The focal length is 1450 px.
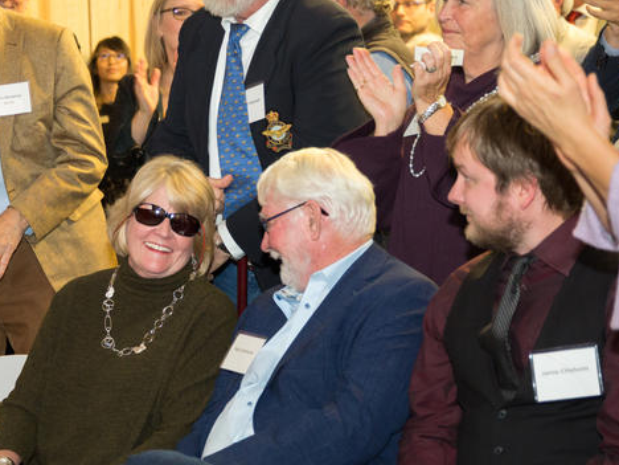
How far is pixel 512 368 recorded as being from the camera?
2.59 m

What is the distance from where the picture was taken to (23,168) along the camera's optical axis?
14.1ft

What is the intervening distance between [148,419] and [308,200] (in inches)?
24.2

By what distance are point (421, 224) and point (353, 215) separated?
52cm

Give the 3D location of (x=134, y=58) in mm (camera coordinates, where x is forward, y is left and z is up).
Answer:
(7863, 950, 941)

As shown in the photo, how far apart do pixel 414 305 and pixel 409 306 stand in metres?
0.01

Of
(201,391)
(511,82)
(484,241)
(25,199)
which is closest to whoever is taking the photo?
(511,82)

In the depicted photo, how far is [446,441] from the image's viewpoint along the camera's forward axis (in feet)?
9.09

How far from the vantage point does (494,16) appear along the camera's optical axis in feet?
11.6

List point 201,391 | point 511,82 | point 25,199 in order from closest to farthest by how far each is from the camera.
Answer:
point 511,82, point 201,391, point 25,199

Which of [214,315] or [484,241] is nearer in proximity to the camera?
[484,241]

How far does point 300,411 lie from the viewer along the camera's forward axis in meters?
2.94

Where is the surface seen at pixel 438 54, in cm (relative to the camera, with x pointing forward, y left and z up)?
(349, -30, 42)

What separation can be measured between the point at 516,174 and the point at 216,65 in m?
1.47

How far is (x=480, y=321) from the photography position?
2.68 m

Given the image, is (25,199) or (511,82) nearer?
(511,82)

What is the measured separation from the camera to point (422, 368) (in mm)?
2801

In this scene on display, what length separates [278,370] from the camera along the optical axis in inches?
119

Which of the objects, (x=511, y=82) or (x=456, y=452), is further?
(x=456, y=452)

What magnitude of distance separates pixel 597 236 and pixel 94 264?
2541mm

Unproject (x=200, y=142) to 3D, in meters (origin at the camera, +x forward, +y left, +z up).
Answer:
(3.97, 0.30, 0.25)

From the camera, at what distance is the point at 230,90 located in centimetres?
389

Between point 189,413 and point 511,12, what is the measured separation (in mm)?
1217
